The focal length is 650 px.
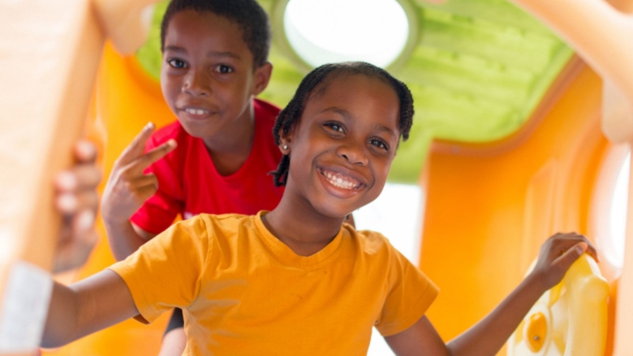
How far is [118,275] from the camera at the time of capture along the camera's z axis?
785mm

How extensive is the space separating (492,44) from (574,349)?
81 cm

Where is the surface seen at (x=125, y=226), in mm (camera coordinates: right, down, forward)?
(-330, 84, 1129)

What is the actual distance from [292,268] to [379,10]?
0.89 metres

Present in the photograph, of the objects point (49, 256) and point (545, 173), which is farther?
point (545, 173)

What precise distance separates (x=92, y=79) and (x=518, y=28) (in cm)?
110

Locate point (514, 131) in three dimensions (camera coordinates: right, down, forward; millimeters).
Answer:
(509, -119, 1686)

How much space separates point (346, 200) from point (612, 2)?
424 mm

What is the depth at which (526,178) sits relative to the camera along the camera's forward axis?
1.59 meters

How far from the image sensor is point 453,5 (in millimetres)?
1440

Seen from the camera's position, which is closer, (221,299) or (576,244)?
(221,299)

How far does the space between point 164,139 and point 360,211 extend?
0.65m

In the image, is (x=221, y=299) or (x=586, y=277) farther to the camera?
(x=586, y=277)

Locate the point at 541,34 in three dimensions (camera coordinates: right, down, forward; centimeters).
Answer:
(51, -33, 148)

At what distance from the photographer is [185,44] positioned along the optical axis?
118cm

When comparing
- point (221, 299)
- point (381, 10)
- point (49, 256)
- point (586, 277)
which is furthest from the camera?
point (381, 10)

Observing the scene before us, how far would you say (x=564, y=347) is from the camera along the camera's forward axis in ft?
3.52

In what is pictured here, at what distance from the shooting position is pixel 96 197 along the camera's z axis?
669 mm

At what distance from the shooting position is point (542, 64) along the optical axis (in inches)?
60.4

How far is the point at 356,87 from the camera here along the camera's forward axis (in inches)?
37.9

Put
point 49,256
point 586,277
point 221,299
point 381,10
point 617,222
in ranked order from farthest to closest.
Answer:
point 381,10 → point 617,222 → point 586,277 → point 221,299 → point 49,256

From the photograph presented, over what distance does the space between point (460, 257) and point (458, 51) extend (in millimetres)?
526

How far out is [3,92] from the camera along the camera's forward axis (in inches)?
23.5
